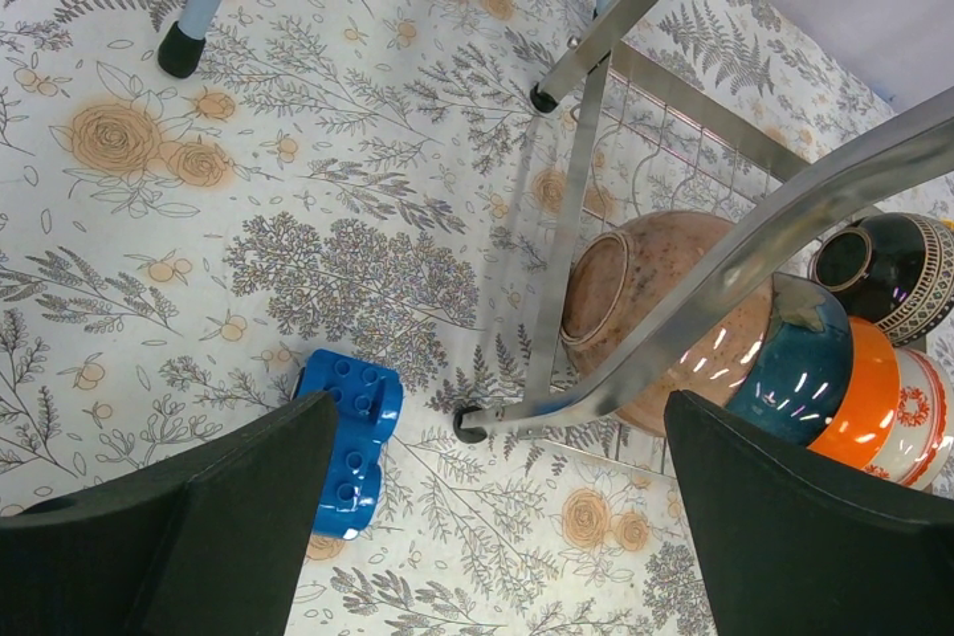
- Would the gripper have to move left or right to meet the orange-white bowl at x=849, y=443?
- right
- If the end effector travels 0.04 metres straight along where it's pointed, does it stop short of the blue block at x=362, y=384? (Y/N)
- Y
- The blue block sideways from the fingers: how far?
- 0.082 metres left
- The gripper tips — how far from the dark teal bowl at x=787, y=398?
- 0.215 metres
